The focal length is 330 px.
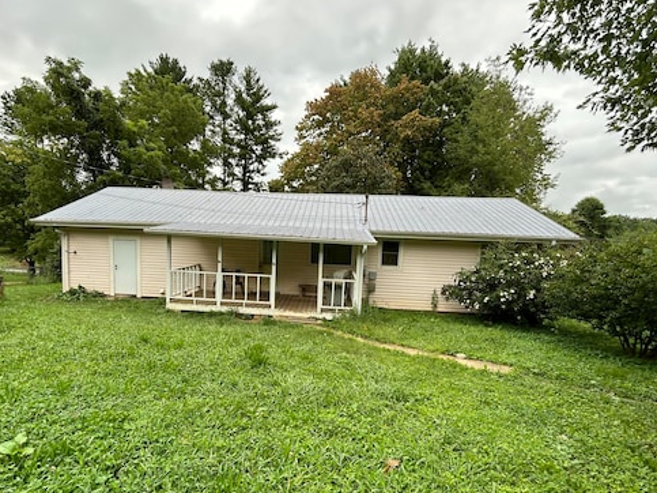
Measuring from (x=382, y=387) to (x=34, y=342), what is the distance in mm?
5223

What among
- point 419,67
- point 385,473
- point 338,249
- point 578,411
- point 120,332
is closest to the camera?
point 385,473

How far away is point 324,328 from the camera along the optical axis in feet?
25.0

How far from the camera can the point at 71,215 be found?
9902mm

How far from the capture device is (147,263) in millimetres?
10229

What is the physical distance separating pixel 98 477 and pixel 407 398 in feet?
10.3

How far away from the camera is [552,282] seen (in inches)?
308

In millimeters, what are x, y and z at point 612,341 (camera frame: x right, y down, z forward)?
(6250, 2154, 7787)

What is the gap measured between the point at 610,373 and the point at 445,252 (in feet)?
17.8

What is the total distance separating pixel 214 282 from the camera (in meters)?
10.1

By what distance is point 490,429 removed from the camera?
3.27 m

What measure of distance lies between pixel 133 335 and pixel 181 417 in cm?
320

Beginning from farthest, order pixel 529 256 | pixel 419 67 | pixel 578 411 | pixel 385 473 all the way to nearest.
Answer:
pixel 419 67, pixel 529 256, pixel 578 411, pixel 385 473

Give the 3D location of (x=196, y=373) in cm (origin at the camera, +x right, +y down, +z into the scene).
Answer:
(-172, 165, 401)

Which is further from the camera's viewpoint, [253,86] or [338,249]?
[253,86]

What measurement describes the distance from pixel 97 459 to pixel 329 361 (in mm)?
3359

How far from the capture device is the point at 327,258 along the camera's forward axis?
10.7 m

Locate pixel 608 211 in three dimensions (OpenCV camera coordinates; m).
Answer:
(23.49, -2.70, 30.71)

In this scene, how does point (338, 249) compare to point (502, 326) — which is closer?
point (502, 326)

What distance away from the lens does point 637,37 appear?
3.48 m

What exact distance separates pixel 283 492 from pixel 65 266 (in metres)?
11.5

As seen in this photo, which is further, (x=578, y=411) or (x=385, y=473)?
(x=578, y=411)

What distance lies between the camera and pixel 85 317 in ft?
21.9
